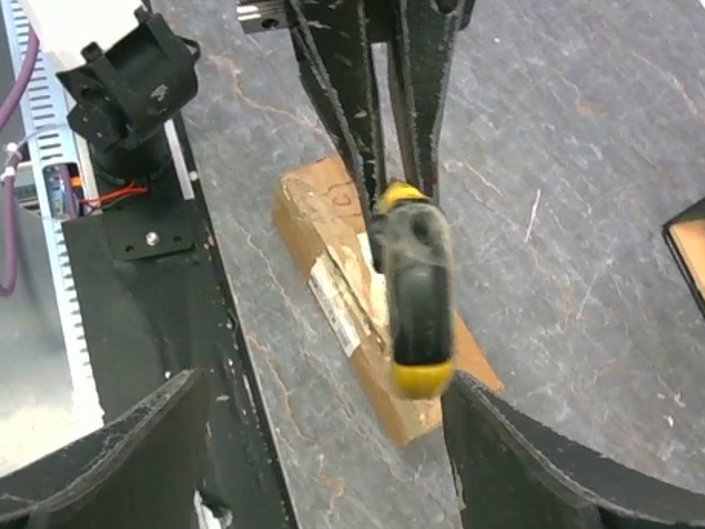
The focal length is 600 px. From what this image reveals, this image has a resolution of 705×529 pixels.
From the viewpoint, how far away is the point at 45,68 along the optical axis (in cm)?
56.4

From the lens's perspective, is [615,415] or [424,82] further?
[615,415]

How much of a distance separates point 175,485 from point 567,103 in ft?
2.229

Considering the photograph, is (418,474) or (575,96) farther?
(575,96)

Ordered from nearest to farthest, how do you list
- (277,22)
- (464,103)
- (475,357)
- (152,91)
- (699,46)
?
(277,22)
(152,91)
(475,357)
(464,103)
(699,46)

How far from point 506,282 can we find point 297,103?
0.271 m

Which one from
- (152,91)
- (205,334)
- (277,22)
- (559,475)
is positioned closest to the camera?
(559,475)

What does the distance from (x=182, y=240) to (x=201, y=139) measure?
11.5 centimetres

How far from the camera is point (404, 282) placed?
94mm

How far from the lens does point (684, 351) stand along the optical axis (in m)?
0.583

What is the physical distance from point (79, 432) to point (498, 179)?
0.454m

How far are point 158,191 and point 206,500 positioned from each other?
0.860ft

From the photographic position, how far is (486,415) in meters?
0.111

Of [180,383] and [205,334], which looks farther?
[205,334]

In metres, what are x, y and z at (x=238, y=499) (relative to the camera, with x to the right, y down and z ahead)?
(-0.085, 0.176, 0.438)

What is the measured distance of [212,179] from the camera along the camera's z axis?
55.4cm

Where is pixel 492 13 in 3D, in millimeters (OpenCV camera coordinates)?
(165, -297, 734)

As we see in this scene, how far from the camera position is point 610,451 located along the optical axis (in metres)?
0.522

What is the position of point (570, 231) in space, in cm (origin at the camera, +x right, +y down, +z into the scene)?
(22.0, -3.3, 61.7)

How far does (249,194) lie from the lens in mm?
555

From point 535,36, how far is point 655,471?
1.639 feet

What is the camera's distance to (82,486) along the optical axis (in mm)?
77

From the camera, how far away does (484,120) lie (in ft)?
2.154
